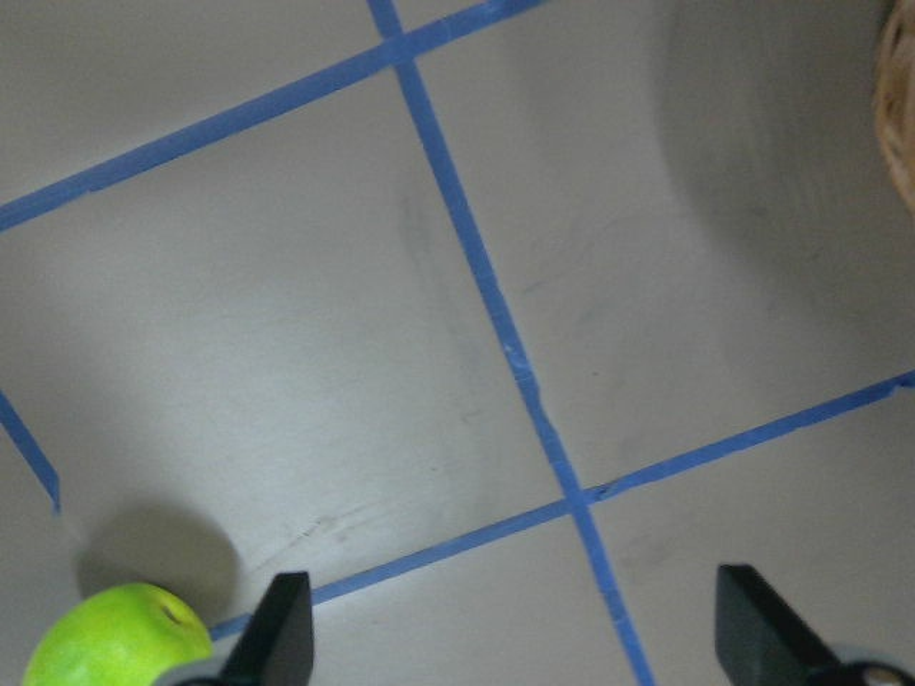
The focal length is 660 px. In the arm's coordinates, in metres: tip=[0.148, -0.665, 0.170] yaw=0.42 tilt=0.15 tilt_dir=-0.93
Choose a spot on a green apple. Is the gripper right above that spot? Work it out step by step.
Green apple: pixel (132, 632)
Spot straight below the gripper: (473, 372)
Gap right in the image: about -0.162 m
Gap up in the image: about -0.108 m
Image right, in the arm's axes = (cos(yaw), sin(yaw)) = (cos(0.42), sin(0.42)) = (0.913, 0.408)
Image up, in the arm's axes = (-sin(yaw), cos(yaw)) = (-0.408, 0.913)
Move = gap right * image right + gap up * image up = -0.162 * (0.913, 0.408) + (-0.108) * (-0.408, 0.913) = (-0.104, -0.165) m
Goal = tip + move = (0.148, -0.665) + (-0.104, -0.165) = (0.044, -0.830) m
Distance to move = sqrt((-0.104)^2 + (-0.165)^2) = 0.195 m
Lined up (within 0.02 m)? 0.195 >= 0.02, so no
